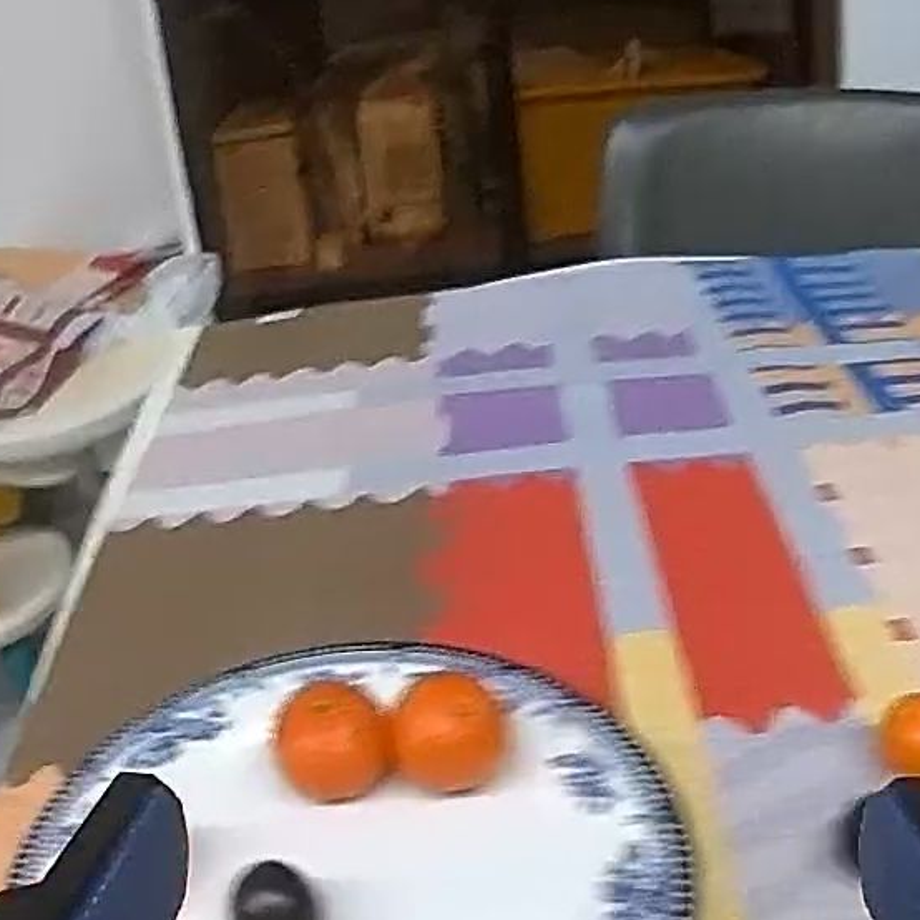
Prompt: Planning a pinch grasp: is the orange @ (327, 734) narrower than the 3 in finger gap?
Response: yes

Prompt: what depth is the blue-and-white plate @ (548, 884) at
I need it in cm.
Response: Depth: 30.0 cm.

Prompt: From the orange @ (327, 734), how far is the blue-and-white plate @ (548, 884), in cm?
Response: Straight line: 8.6 cm.

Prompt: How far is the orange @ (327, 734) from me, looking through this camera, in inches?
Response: It's 12.7 in away.

